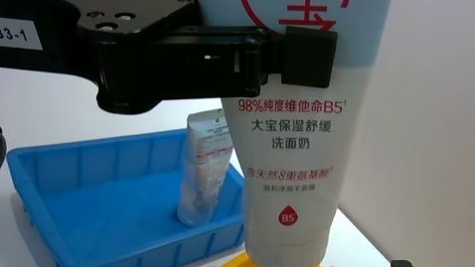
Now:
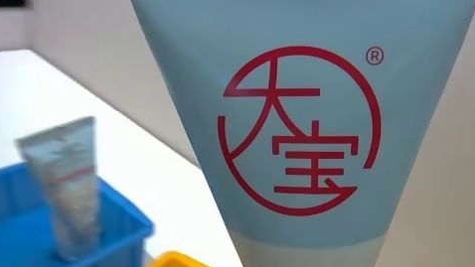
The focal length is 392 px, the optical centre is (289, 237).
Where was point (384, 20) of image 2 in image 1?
out of view
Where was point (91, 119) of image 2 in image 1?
hidden
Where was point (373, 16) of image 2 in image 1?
out of view
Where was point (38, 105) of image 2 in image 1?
hidden
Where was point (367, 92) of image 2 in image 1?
out of view
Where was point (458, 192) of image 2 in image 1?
out of view
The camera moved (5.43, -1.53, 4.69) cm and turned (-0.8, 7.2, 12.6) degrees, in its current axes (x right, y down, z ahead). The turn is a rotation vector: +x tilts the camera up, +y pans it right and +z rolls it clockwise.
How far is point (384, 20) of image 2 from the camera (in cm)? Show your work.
Same point in image 1: out of view, so can't triangulate
Estimated depth ~ 7.0 cm
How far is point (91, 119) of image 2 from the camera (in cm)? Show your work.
Same point in image 1: hidden, so can't triangulate
Estimated depth ~ 36.1 cm
